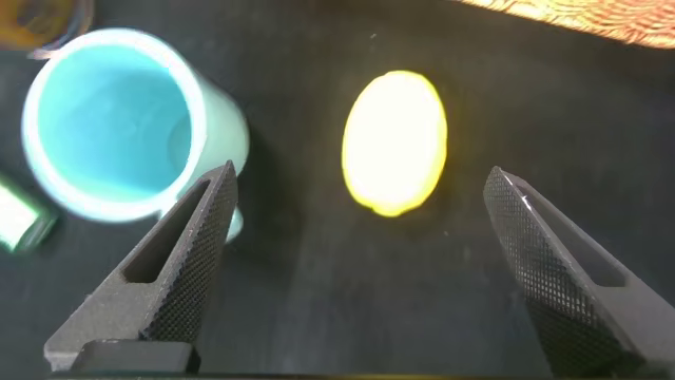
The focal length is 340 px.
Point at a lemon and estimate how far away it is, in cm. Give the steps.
Pixel: (396, 141)
Opposite edges: (390, 217), (399, 69)
Size in pixels = sqrt((399 - 390)^2 + (217 - 69)^2) = 148 px
Physical size ≈ 8.4 cm
Depth = focal length * physical size / size in pixels = 340 * 8.4 / 148 = 19.3 cm
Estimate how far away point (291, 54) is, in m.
0.23
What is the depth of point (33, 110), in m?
0.15
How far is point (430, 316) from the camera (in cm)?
23.6
